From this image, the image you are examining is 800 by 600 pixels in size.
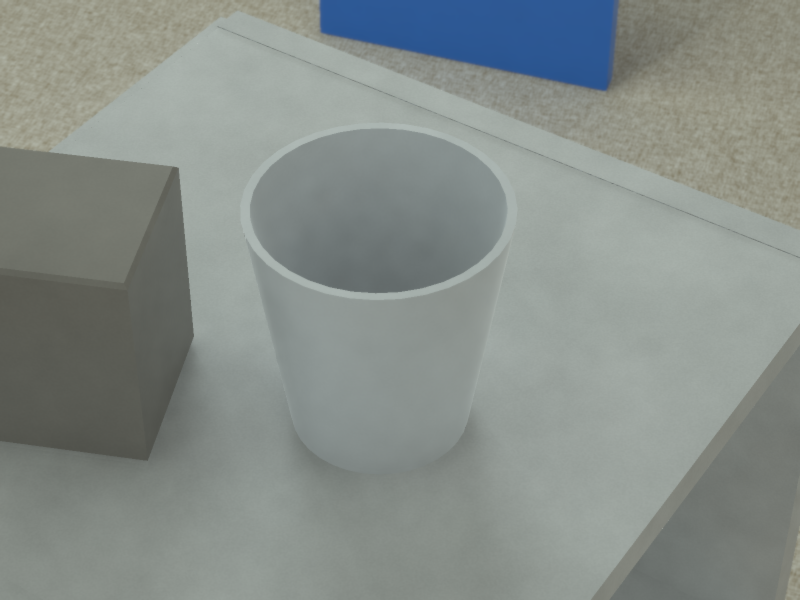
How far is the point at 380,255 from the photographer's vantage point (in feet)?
2.24

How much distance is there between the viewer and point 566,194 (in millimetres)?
772

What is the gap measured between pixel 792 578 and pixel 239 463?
5.568 ft

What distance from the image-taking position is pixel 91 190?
0.65m

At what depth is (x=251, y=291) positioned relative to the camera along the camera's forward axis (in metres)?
0.73

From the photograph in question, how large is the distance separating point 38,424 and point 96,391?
0.03m

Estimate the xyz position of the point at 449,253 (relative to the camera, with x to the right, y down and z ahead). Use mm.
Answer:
(16, -15, 672)

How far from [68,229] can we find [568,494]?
181 millimetres

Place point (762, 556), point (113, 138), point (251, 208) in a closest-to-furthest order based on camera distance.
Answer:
point (251, 208), point (113, 138), point (762, 556)

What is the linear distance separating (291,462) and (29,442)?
87mm

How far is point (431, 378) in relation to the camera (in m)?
0.63

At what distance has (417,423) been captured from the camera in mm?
647

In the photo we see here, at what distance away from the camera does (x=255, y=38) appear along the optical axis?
846 mm

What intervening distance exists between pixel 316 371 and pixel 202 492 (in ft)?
0.20

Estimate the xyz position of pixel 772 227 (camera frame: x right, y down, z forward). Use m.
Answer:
(0.139, -0.027, 0.757)

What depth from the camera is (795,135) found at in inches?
113.01

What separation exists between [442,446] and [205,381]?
8.8 centimetres

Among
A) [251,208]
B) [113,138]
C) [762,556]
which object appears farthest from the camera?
[762,556]

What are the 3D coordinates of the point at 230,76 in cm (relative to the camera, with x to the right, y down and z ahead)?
(-6.9, -9.1, 82.7)

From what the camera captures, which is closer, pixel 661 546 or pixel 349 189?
pixel 349 189

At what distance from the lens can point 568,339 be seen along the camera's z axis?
71.2 cm

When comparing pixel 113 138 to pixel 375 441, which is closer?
pixel 375 441
